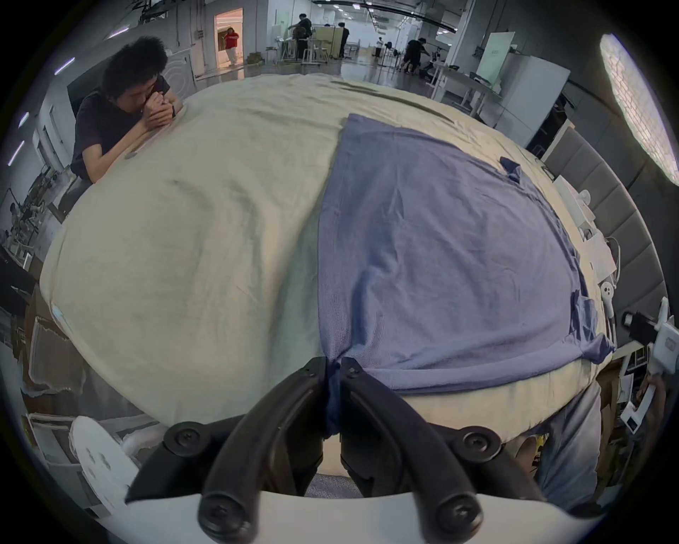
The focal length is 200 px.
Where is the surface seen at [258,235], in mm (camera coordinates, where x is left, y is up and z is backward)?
(81, 38, -189)

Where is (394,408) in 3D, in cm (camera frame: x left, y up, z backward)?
(-2.0, -4.9, -6.1)

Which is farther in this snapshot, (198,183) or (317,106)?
(317,106)

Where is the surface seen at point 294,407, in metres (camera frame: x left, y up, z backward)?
(0.017, -0.050, -0.063)

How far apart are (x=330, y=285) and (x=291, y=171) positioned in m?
0.169

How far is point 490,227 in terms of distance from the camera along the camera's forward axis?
24.8 centimetres

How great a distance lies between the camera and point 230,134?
280 mm

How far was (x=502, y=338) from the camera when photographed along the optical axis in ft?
0.545

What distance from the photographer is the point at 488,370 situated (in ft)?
0.488

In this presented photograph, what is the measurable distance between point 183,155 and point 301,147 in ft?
0.730

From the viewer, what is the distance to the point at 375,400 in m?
0.065

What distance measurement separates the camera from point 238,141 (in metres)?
0.268

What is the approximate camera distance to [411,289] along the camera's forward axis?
0.595 feet

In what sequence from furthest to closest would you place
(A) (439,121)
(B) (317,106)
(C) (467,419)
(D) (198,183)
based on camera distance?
(A) (439,121) > (B) (317,106) > (D) (198,183) > (C) (467,419)

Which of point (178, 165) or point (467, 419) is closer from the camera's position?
point (467, 419)

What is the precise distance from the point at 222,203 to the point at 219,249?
0.067 metres

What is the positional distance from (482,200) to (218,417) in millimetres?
448

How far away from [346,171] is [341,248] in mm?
127

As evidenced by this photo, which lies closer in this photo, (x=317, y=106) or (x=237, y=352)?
(x=237, y=352)

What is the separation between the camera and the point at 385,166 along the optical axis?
10.50 inches

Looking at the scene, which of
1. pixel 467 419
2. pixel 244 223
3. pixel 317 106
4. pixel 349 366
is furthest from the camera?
pixel 317 106

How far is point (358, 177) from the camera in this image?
24.4cm

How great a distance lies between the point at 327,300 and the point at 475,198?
0.990 ft
